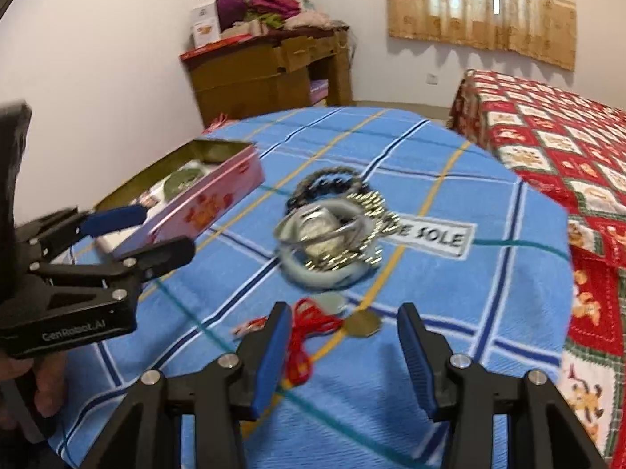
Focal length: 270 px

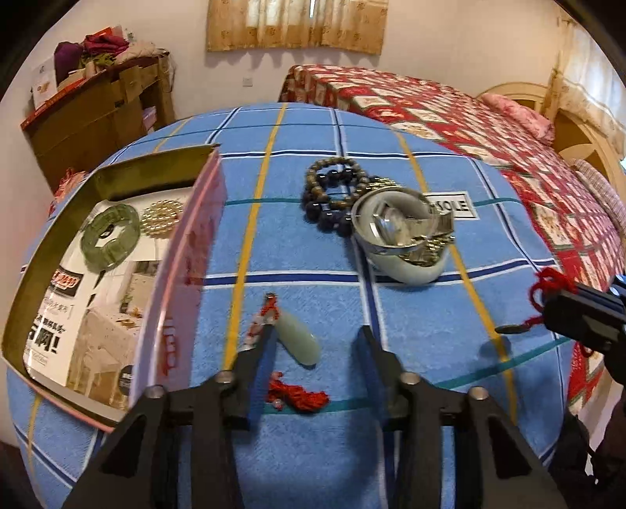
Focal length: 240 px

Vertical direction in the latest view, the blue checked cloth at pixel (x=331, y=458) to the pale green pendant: up.
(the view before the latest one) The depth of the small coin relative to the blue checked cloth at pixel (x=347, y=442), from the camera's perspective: farther.
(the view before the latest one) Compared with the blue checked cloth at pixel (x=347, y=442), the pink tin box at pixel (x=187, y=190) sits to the left in the photo.
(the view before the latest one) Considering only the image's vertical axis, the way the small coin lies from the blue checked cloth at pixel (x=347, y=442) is up.
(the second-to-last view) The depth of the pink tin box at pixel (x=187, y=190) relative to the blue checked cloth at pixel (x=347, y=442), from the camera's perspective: farther.
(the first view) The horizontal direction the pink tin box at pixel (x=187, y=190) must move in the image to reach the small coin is right.
